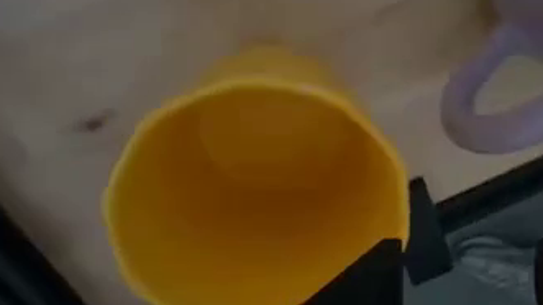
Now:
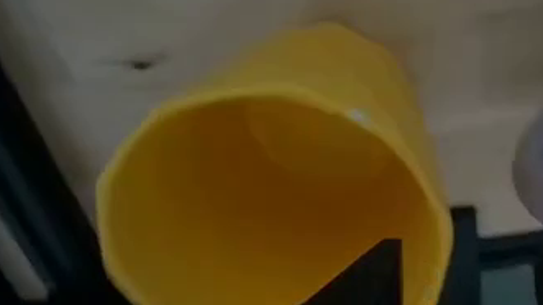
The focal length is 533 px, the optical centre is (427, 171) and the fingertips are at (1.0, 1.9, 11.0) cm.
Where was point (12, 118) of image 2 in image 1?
out of view
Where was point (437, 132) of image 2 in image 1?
[373, 113]
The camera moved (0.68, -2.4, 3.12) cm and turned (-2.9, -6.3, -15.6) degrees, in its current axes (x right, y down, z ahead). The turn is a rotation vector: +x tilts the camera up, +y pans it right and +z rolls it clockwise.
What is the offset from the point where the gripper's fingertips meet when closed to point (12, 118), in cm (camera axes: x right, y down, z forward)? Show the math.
Match in image 1: out of view, so can't triangulate
Depth ≈ 21.5 cm
Right of the camera ≈ -17.0 cm
Down from the camera ≈ -2.2 cm
From the fingertips = (right, down, depth) - fingertips = (-17.0, -2.2, 21.5) - (1.0, 1.9, 11.0) = (-18.0, -4.1, 10.5) cm
If I closed now, would that point be between the fingertips? no
